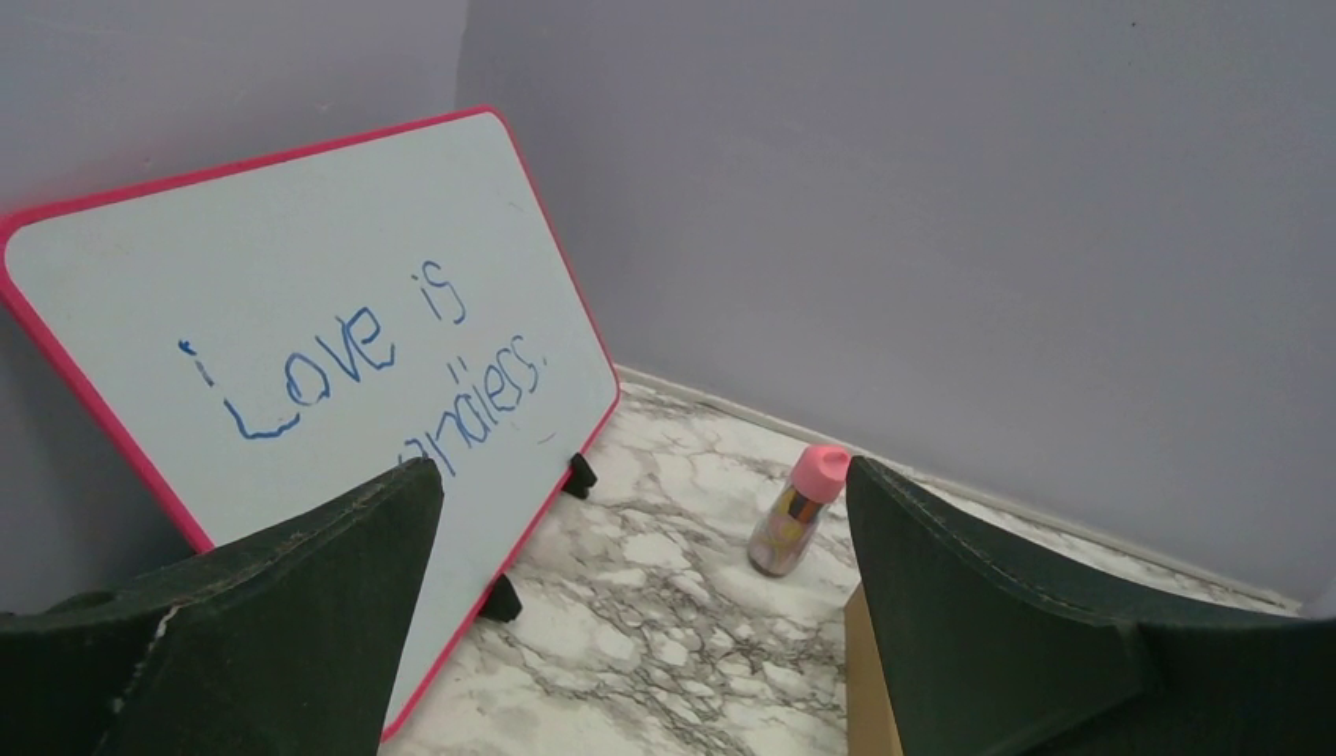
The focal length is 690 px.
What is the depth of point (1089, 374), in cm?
76.3
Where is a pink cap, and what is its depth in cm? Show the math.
Pixel: (823, 463)
Edge pixels: (808, 498), (834, 446)
Apparent size = sqrt((834 - 808)^2 + (498 - 446)^2) = 58 px
True size: about 4.6 cm
Distance from the camera = focal length * true size / apparent size = 690 * 4.6 / 58 = 54.7 cm
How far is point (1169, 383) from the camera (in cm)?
75.6
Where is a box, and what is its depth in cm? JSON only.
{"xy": [870, 720], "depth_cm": 46.4}
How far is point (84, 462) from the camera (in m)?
0.340
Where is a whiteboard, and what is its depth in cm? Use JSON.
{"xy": [303, 315], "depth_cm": 37.3}
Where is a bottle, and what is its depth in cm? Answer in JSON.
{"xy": [782, 536], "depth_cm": 57.2}
